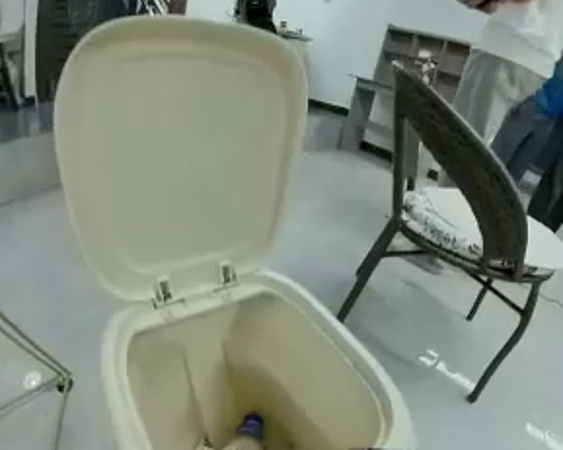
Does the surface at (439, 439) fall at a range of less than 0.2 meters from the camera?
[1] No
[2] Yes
1
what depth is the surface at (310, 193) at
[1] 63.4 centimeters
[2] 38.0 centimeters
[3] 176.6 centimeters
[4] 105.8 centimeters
3
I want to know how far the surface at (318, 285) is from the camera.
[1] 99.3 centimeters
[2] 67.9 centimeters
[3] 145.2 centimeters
1
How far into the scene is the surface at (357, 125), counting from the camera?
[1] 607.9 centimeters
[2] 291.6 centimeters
2
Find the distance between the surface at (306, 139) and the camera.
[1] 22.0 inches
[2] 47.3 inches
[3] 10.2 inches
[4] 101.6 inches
4
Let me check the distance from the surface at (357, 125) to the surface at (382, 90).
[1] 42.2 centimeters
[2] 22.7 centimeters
1
